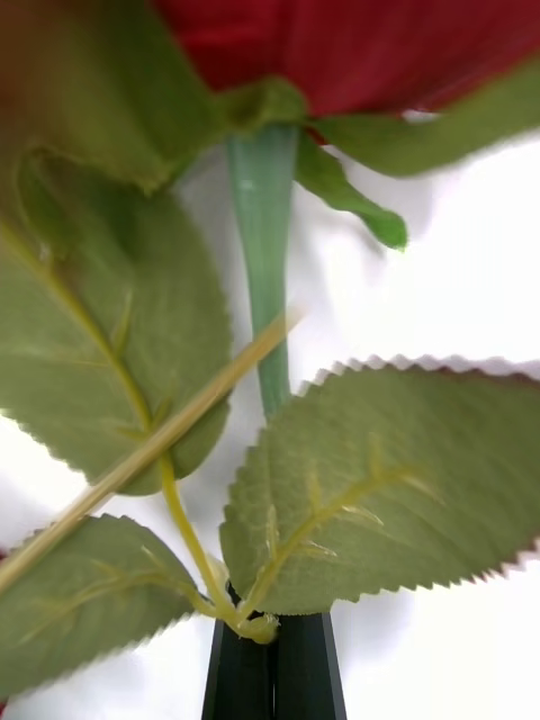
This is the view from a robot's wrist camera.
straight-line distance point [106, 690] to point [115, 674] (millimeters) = 9
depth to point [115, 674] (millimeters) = 143
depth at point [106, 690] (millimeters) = 146
